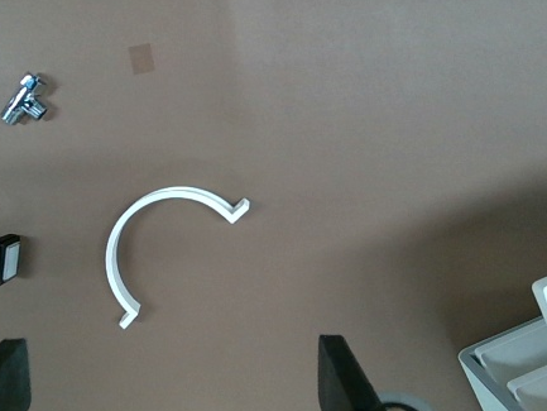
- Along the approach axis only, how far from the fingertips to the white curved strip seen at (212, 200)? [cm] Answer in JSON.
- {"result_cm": 36}
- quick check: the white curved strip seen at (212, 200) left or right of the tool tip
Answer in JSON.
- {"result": "right"}
